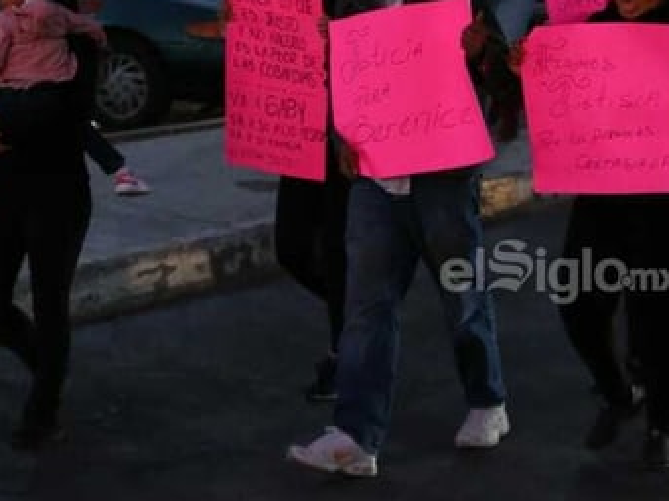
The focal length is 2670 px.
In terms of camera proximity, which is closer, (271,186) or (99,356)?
(99,356)

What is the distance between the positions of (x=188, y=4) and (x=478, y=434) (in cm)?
848

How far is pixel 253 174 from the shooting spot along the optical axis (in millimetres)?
13871

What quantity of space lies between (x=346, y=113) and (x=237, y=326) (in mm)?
2862

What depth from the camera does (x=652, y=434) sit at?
8390 mm

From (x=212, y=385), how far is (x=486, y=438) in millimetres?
1597

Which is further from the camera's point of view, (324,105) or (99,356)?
(99,356)

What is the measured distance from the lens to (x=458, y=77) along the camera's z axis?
8235 millimetres

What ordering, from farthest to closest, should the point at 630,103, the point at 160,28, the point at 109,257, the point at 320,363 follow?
the point at 160,28
the point at 109,257
the point at 320,363
the point at 630,103

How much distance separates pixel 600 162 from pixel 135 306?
3.72 meters

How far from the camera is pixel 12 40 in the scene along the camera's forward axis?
28.9 ft

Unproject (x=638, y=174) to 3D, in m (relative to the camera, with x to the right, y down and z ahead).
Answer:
(0.93, -0.23, 8.16)

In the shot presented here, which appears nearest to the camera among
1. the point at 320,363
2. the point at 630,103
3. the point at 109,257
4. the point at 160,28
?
the point at 630,103

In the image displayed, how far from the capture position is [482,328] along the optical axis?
338 inches

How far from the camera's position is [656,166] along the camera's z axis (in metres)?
8.16

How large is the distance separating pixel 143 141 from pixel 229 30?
594 cm

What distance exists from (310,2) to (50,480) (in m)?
1.78

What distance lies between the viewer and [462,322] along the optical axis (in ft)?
28.0

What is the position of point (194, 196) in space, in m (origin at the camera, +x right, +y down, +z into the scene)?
(-0.69, -0.27, 13.16)

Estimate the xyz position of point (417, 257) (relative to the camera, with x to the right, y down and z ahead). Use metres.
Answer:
(0.26, 0.02, 8.54)

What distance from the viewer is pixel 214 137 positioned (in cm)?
1530

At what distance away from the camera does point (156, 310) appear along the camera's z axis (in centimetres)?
1149
